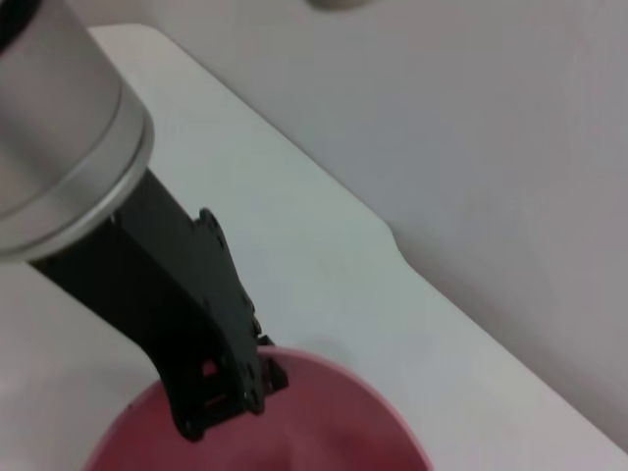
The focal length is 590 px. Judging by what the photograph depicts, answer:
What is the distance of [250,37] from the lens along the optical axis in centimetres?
57.4

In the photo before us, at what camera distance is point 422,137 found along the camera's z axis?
470 mm

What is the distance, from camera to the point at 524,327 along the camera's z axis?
1.523 ft

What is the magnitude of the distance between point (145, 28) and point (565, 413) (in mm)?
572

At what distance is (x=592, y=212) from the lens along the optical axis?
39.3 centimetres

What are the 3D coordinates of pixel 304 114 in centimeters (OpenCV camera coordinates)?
(-1.5, -11.5, 55.9)

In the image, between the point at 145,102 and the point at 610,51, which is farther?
the point at 145,102

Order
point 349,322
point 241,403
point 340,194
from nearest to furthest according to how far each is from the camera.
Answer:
1. point 241,403
2. point 349,322
3. point 340,194

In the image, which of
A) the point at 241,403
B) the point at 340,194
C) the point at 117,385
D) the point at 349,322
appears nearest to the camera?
the point at 241,403

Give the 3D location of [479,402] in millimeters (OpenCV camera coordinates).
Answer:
(109, 114, 412)

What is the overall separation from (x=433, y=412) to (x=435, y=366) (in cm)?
3.9

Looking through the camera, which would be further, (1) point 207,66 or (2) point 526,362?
(1) point 207,66

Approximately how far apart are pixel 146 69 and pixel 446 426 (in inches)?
17.74

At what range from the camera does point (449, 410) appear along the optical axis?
400 mm

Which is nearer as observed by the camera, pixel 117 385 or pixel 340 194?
pixel 117 385

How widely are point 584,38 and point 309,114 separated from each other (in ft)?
0.844

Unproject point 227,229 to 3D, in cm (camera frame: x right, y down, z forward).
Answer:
(-7.4, -0.6, 46.8)

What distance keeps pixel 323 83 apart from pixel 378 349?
0.797 feet

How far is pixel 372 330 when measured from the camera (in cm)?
43.3

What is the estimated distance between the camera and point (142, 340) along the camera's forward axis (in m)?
0.228

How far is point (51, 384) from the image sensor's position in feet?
1.103

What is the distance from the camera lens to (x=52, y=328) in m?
0.362

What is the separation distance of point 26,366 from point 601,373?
378 millimetres
